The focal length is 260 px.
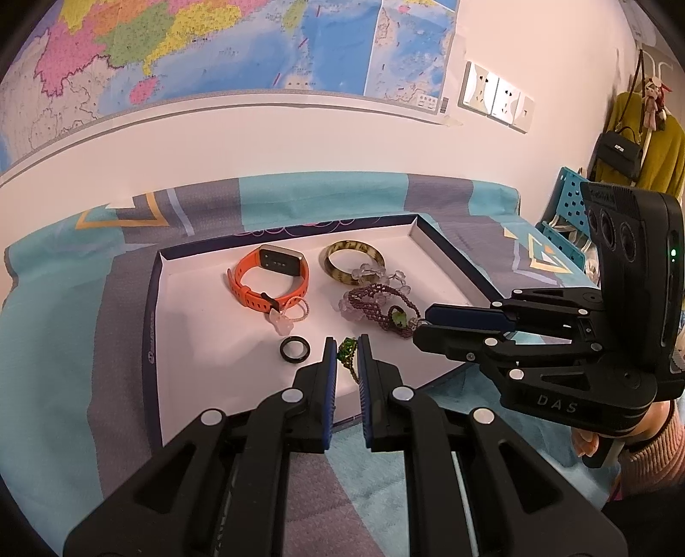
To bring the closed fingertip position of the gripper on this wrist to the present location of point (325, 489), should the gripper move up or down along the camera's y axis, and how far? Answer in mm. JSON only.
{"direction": "down", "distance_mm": 90}

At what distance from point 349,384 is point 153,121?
33.7 centimetres

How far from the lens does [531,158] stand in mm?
499

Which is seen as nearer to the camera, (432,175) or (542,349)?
(542,349)

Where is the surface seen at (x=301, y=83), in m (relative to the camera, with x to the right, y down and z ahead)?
(-0.052, -0.230, 0.250)

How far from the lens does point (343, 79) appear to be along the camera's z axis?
0.863 ft

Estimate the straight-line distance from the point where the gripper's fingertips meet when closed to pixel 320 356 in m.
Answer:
0.06

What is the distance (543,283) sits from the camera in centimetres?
30.4

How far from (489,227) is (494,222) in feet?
0.11

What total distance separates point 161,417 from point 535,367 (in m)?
0.20

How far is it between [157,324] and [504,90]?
2.033ft

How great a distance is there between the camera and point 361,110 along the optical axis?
0.30 metres

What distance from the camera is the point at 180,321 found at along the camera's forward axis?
0.598ft

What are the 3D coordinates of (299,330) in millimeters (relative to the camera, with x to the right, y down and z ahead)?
(-36, 42, 201)

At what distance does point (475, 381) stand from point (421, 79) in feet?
1.28

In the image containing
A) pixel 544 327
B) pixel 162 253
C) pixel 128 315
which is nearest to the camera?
pixel 544 327

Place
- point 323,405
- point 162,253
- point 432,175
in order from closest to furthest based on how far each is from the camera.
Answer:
point 323,405 < point 162,253 < point 432,175

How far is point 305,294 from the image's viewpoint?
22.1cm

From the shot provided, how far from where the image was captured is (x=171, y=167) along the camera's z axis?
0.25 meters

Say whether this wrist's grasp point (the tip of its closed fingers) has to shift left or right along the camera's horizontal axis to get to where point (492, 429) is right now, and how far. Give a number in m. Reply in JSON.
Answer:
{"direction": "right", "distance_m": 0.043}

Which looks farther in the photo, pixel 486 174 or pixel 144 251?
pixel 486 174

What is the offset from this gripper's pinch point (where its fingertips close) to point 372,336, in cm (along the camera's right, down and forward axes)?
(2.2, 1.3, 7.6)

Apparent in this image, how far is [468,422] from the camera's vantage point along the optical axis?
0.07 metres

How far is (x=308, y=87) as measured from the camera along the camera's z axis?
256 mm

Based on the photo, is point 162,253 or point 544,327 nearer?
point 544,327

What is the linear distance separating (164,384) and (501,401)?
0.659 feet

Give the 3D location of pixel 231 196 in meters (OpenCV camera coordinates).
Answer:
(-0.139, -0.097, 0.290)
